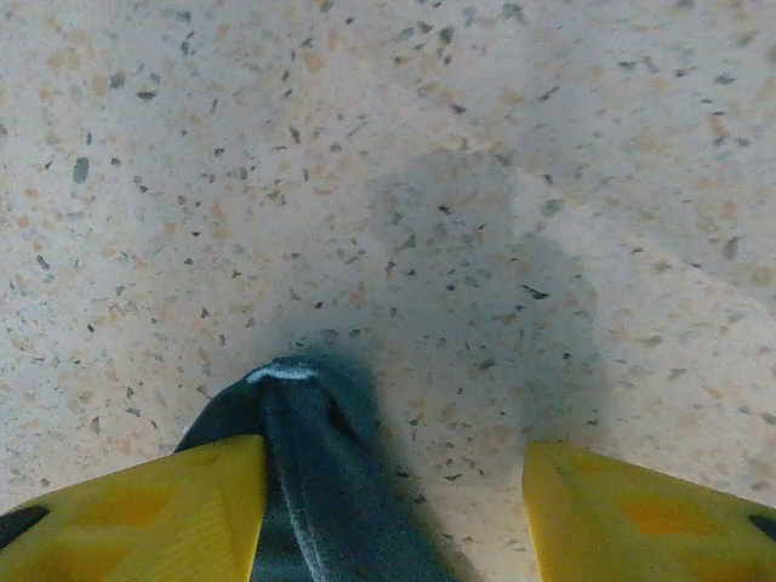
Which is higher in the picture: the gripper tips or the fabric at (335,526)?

In the picture, the gripper tips appear higher than the fabric at (335,526).

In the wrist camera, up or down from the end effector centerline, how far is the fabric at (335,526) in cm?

Seen from the wrist camera, the fabric sits off the gripper axis vertically, at 0.9 centimetres down.

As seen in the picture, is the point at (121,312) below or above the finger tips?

In the picture, the point at (121,312) is above the finger tips.

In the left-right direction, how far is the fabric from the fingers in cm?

The side offset from the fingertips to the fabric works out to 1.1 centimetres to the left.

